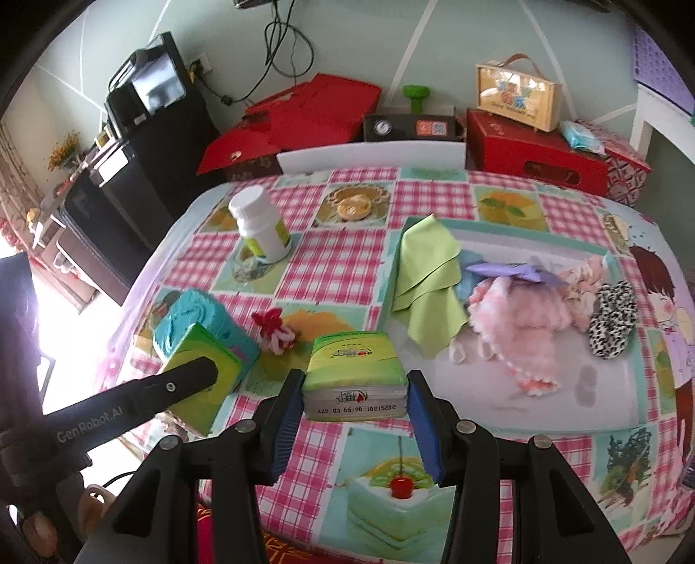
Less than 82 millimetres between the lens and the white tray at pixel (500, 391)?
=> No
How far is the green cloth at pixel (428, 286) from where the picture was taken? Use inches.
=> The green cloth at pixel (428, 286) sits about 9.9 inches away.
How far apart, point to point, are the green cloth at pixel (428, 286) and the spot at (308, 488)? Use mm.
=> Around 218 millimetres, point to point.
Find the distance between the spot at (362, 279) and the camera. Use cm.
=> The camera is 30.9 centimetres from the spot at (362, 279).
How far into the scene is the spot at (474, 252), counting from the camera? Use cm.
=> Around 27.9 centimetres.
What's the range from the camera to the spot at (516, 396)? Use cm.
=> The depth is 19.6 centimetres.
